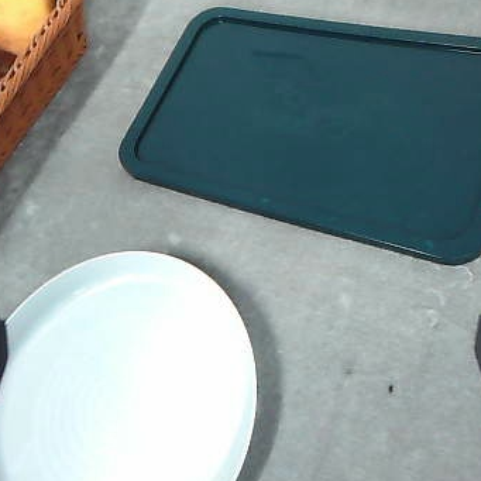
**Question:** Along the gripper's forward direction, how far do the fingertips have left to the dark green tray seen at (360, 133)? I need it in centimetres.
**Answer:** 30.4 centimetres.

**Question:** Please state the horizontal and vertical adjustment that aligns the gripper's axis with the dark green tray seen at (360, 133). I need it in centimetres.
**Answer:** Right by 7.9 centimetres and down by 5.2 centimetres.

